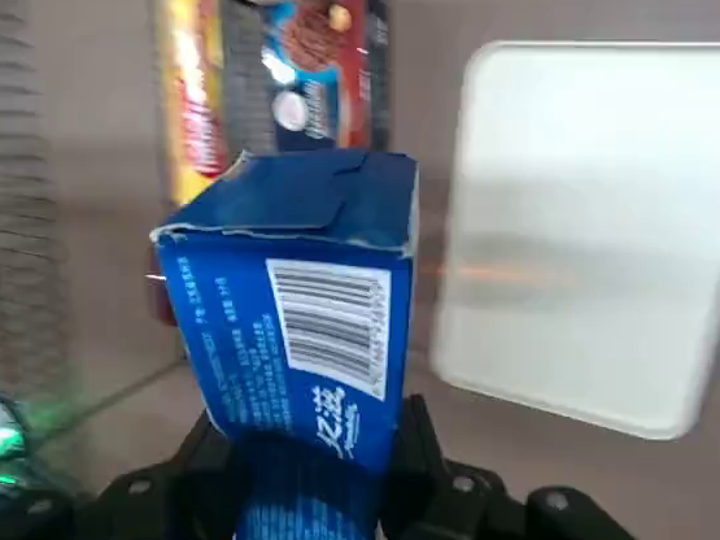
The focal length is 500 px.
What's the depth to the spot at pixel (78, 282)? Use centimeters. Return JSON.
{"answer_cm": 85.8}
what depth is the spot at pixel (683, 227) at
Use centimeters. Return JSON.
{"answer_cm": 47.3}
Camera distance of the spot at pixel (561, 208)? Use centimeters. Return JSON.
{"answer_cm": 51.2}
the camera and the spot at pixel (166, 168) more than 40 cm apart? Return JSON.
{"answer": true}
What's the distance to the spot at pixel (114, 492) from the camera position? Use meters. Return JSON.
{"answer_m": 0.101}
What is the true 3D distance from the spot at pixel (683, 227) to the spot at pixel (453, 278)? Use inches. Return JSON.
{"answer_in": 9.0}
